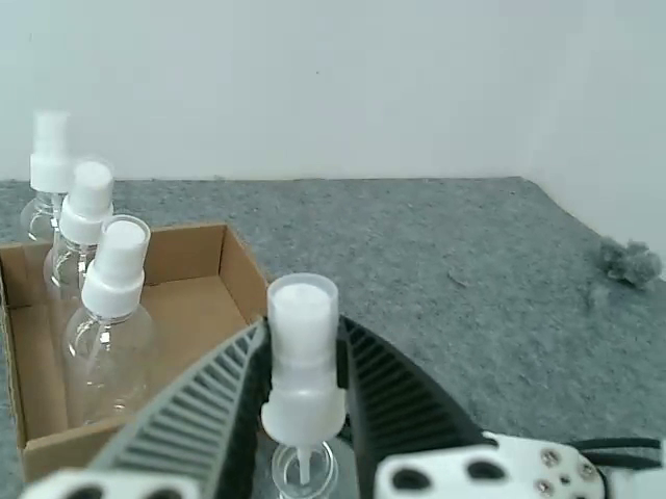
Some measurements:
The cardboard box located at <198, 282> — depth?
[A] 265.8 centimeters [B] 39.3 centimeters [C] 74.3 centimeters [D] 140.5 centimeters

B

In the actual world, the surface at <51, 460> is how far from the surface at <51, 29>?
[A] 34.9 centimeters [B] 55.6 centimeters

A

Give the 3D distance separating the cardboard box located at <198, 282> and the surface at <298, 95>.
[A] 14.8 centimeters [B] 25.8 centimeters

B

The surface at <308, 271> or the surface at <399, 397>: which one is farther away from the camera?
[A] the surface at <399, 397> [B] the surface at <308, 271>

B

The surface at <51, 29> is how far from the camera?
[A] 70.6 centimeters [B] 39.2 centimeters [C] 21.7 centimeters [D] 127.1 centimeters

B

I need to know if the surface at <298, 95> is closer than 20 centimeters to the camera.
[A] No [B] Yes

A

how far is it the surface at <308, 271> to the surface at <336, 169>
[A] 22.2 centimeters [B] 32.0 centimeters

A

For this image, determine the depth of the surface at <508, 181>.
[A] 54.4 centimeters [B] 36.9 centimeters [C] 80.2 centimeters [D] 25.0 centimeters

C

